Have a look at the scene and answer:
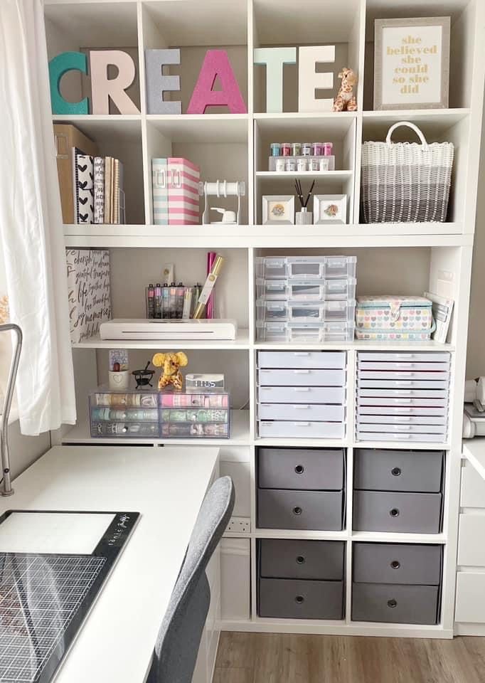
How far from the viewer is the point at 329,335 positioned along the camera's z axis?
6.84 ft

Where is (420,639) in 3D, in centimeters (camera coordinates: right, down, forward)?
(66, 110, 217)

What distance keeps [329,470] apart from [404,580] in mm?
502

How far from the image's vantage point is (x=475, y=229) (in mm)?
2285

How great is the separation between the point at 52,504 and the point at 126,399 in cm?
54

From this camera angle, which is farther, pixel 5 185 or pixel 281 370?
pixel 281 370

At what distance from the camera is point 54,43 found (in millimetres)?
2068

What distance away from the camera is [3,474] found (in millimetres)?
1681

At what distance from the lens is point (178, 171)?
1.98 m

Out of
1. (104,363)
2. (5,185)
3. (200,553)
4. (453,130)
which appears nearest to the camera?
(200,553)

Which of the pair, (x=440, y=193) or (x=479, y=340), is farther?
(x=479, y=340)

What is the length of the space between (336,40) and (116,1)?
830 millimetres

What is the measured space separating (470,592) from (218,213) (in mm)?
1699

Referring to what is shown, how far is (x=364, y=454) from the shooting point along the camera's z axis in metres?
2.10

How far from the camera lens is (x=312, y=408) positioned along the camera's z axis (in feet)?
6.82

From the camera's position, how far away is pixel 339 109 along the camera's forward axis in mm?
1918

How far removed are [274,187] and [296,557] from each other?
1.41 meters

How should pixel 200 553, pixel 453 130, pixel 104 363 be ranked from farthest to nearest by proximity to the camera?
pixel 104 363
pixel 453 130
pixel 200 553

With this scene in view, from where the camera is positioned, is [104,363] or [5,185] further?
[104,363]

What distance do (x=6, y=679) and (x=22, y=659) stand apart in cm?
5

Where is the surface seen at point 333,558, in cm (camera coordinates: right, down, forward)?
(34, 80, 216)

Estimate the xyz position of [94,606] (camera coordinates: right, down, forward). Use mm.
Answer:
(-303, 541, 1198)

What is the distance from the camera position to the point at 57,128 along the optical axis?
1.97 m
